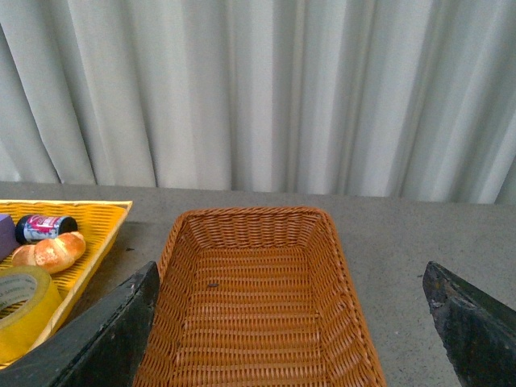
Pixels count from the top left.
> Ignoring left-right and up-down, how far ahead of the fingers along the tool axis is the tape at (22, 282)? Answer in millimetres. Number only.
216
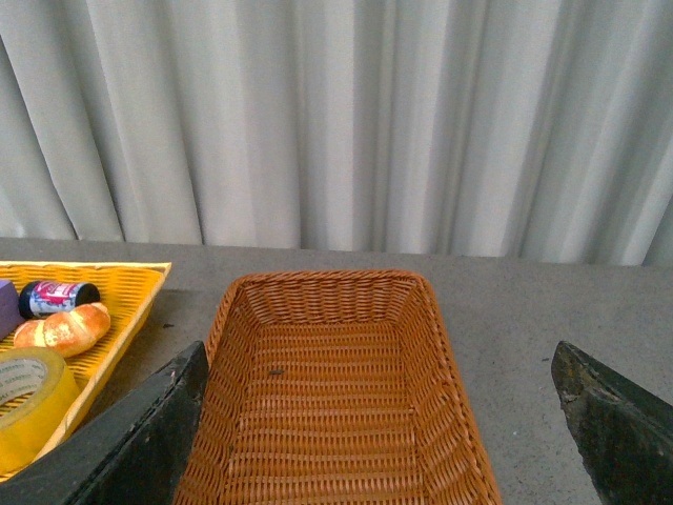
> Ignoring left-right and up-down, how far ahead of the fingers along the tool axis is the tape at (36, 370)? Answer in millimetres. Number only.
214
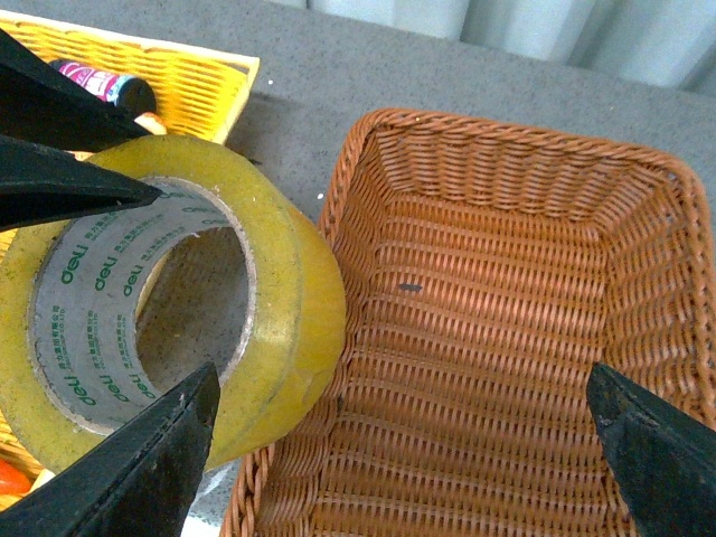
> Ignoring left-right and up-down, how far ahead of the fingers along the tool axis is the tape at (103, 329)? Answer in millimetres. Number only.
59
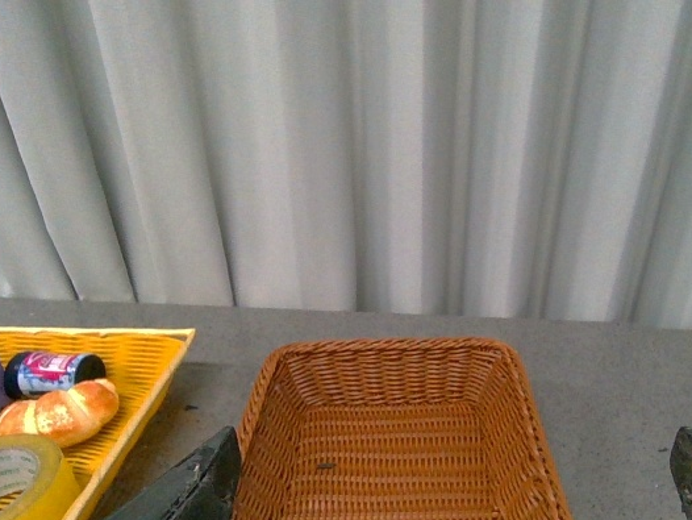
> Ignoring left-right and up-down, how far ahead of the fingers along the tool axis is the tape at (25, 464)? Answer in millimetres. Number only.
214
